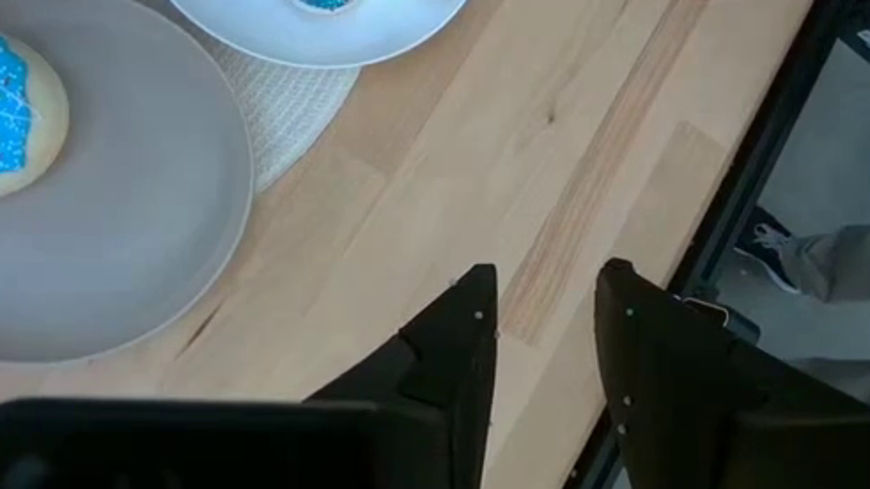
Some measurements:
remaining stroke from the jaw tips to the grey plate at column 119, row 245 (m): 0.172
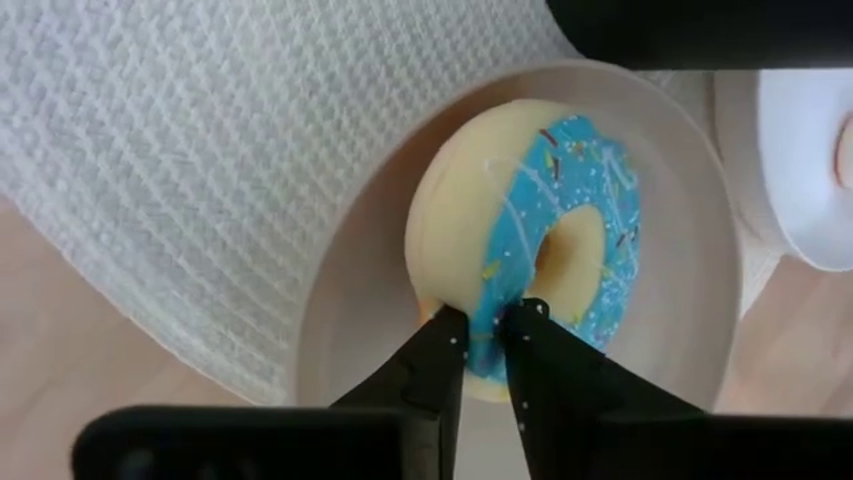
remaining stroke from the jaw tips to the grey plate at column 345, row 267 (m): 0.008
